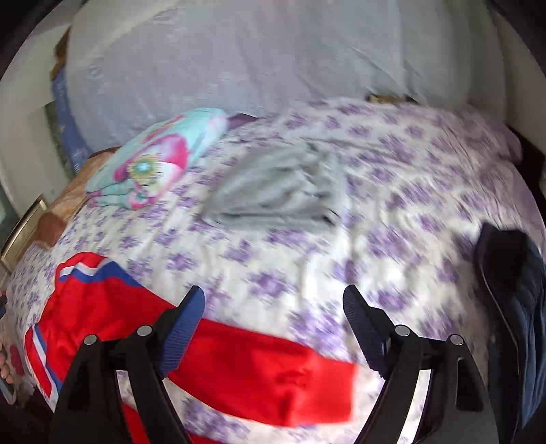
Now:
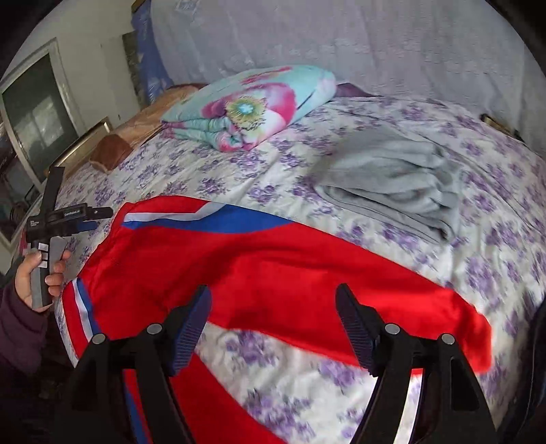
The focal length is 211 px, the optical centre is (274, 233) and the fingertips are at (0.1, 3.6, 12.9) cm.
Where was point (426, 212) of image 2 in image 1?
[304, 206]
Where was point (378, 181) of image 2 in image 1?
[251, 196]
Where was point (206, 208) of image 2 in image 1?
[125, 262]
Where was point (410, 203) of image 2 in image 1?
[284, 204]
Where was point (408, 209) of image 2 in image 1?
[285, 210]
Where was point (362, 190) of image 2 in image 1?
[240, 208]
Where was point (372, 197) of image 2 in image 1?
[250, 211]
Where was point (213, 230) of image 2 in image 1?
[133, 280]
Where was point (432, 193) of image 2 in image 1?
[303, 187]
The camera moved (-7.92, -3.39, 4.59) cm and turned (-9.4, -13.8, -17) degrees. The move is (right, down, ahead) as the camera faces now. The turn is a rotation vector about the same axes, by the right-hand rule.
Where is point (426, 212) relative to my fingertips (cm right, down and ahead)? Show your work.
Match in image 1: (304, 206)
Lens distortion: too large to triangulate
Depth: about 23.8 cm
Right of the camera: about 21.3 cm
Down from the camera: about -2.9 cm
From the fingertips = (right, down, depth) - fingertips = (21.3, -2.9, 23.8) - (0.1, 3.6, 12.9) = (21.2, -6.5, 10.9) cm
Would closing now pinch that exact spot? no
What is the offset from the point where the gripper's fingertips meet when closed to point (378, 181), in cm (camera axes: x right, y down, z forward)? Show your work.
Match in image 1: (251, 196)
Lens distortion: too large to triangulate
Depth: about 26.5 cm
Right of the camera: about 14.6 cm
Down from the camera: about -7.2 cm
From the fingertips = (right, down, depth) - fingertips = (14.6, -7.2, 26.5) - (0.1, 3.6, 12.9) = (14.5, -10.8, 13.6) cm
Would closing now pinch that exact spot? no
